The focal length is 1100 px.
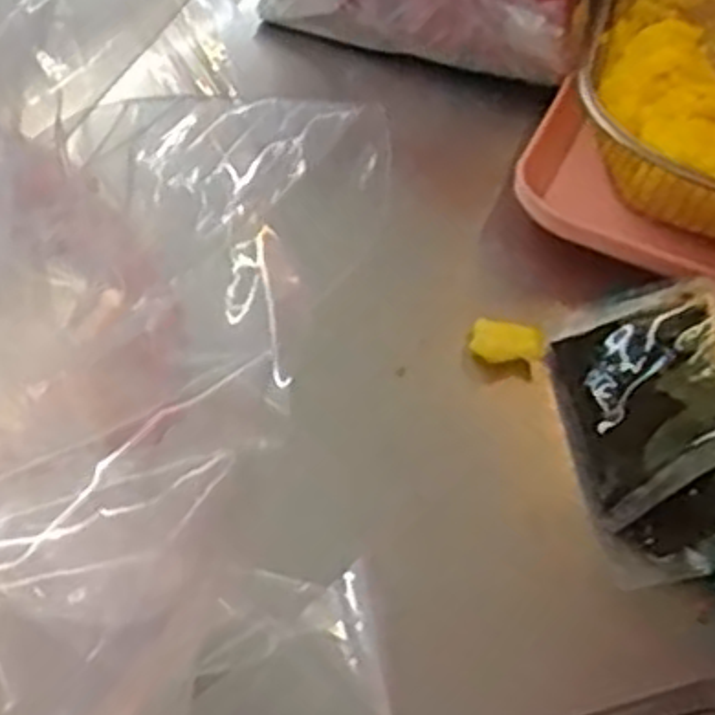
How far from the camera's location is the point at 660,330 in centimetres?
42.2

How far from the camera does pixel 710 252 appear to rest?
49.7cm

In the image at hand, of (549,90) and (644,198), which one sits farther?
(549,90)

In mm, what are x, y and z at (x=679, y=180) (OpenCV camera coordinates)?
(132, -73, 461)

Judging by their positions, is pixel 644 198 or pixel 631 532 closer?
pixel 631 532

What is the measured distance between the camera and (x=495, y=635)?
0.387m

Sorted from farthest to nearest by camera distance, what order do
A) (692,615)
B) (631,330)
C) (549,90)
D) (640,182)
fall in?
1. (549,90)
2. (640,182)
3. (631,330)
4. (692,615)

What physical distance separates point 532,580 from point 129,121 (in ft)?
0.846

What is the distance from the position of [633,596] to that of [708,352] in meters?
0.092

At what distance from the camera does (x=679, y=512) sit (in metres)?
0.383

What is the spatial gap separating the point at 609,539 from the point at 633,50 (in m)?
0.256

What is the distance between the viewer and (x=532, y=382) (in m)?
0.435

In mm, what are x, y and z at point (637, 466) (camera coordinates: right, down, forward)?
(95, 37, 387)

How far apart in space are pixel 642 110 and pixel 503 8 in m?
0.103

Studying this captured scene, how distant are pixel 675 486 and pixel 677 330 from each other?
0.065 m

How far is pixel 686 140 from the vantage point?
0.486 metres

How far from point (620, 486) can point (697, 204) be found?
146mm

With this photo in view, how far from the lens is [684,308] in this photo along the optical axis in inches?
16.52

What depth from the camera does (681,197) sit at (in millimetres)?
470

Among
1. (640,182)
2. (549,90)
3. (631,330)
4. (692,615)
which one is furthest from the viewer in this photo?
(549,90)

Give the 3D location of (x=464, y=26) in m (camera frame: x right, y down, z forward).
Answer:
(0.054, -0.169, 0.558)

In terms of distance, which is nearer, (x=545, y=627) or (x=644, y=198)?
(x=545, y=627)

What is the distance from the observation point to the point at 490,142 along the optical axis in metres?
0.555
